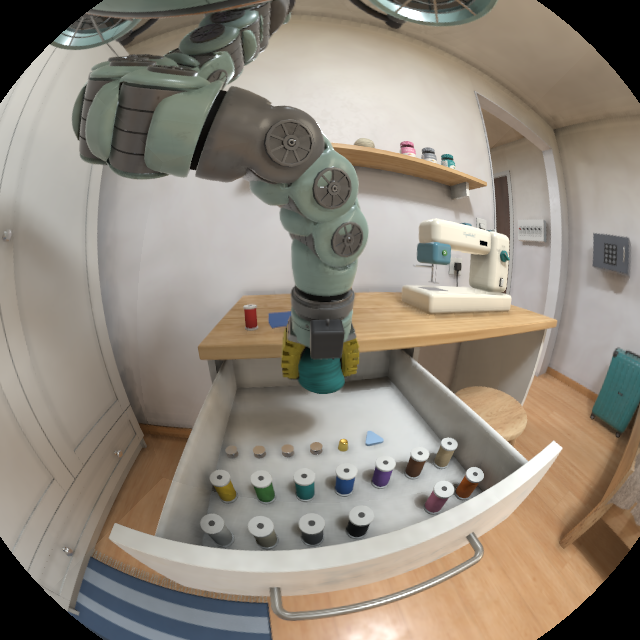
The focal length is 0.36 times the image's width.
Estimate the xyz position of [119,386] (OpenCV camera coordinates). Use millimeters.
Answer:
(-895, 297, 737)

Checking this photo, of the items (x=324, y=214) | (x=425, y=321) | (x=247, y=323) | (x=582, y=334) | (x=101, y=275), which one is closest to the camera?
(x=324, y=214)

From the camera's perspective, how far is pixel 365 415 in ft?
1.427

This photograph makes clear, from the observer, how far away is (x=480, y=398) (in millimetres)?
644

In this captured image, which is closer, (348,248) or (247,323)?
(348,248)

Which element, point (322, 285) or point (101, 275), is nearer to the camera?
point (322, 285)

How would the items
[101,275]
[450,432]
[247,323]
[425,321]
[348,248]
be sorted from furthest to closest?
[101,275] → [425,321] → [247,323] → [450,432] → [348,248]

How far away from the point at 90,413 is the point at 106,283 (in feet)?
1.889

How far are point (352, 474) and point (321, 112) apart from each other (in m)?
1.161

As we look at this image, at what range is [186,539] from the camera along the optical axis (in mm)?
135

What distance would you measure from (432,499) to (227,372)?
1.411 ft

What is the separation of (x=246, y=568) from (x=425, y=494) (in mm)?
267

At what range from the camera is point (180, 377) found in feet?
3.009

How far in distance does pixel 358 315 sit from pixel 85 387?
1.002 metres

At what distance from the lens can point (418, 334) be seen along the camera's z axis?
1.412 feet

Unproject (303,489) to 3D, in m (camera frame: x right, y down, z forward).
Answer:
(-0.021, 0.212, 0.238)

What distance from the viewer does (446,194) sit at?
882mm

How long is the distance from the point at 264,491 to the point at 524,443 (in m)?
1.428

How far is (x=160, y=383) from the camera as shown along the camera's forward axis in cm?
90.8

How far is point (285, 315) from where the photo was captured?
1.836ft

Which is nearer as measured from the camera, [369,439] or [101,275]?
[369,439]

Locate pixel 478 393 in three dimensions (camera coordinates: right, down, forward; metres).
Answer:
(0.569, 0.264, 0.673)

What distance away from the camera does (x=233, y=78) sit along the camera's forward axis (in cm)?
18.1
